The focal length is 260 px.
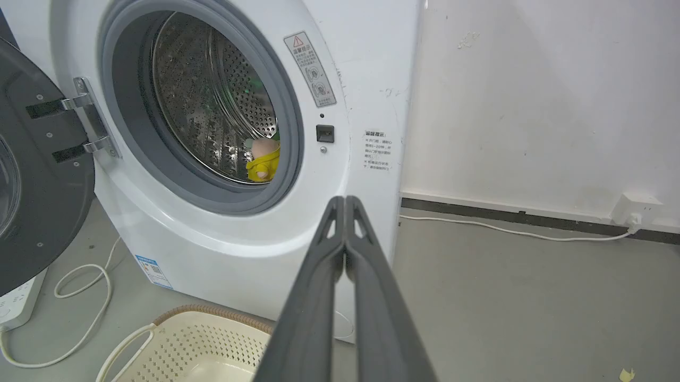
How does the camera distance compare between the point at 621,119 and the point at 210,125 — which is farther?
the point at 621,119

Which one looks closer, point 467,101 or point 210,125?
point 210,125

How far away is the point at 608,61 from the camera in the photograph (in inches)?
22.80

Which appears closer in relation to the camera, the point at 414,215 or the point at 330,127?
the point at 330,127

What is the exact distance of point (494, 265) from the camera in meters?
0.73

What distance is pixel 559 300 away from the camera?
0.63 metres

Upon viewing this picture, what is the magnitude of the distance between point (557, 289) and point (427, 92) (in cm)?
62.9

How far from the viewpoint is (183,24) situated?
40.7cm

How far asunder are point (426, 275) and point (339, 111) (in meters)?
0.58

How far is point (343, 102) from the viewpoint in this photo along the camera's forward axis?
29.7 centimetres

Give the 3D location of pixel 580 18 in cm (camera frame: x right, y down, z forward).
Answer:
(54.7, -38.5, 55.6)

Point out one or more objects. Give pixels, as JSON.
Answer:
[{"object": "power strip", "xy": [15, 302]}]

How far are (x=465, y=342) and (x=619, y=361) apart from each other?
319mm

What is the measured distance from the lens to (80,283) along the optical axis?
28.95 inches

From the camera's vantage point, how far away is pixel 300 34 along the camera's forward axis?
273 mm

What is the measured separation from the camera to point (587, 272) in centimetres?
68.6

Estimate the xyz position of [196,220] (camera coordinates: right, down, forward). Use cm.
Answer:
(-27.8, 6.2, 50.4)

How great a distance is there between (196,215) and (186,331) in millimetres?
235
